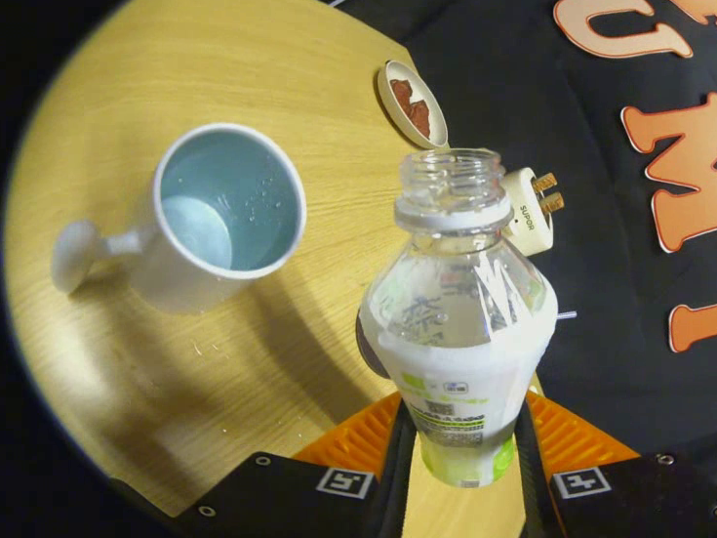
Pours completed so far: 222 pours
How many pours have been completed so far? 222 pours
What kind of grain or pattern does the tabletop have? The tabletop has a light, yellowish wood-grain look.
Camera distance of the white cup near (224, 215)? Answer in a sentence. From where the picture was taken, the white cup near (224, 215) is about 0.214 meters away.
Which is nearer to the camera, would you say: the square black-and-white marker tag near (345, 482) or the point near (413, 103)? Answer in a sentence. Out of the square black-and-white marker tag near (345, 482) and the point near (413, 103), closest to the camera is the square black-and-white marker tag.
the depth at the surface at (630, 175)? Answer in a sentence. In camera coordinates, the surface at (630, 175) has a depth of 0.436 meters.
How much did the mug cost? The photo can't tell me that.
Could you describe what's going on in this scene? A gripper with orange and black jaws is holding an uncapped clear plastic bottle over a wooden table. A white mug with a pale blue inside stands nearby, along with a small dish of reddish-brown items. Large orange letters show up against a black background on the right.
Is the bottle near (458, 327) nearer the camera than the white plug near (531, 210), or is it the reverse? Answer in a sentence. Measured from the camera, the closer of the bottle near (458, 327) and the white plug near (531, 210) is the bottle.
